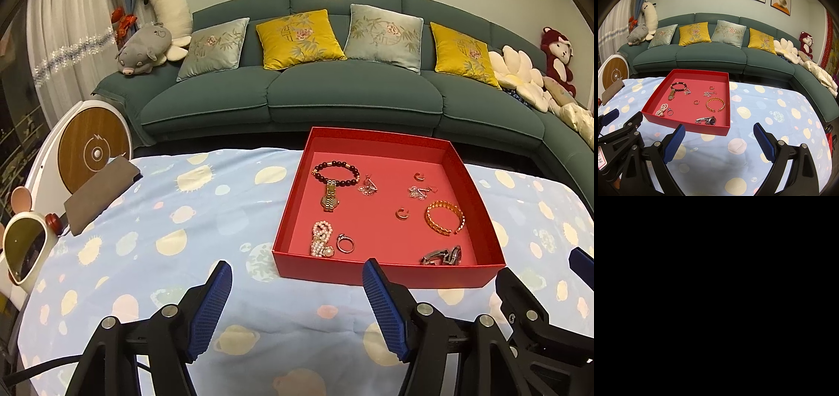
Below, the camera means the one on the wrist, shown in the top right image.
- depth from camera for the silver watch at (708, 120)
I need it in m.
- 0.234 meters.
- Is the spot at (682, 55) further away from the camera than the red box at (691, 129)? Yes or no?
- Yes.
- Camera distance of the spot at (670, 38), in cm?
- 96.7 centimeters.
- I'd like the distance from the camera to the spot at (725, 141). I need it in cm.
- 21.1 centimeters.
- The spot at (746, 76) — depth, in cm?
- 103.6 centimeters.
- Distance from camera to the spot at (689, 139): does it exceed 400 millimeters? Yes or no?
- No.
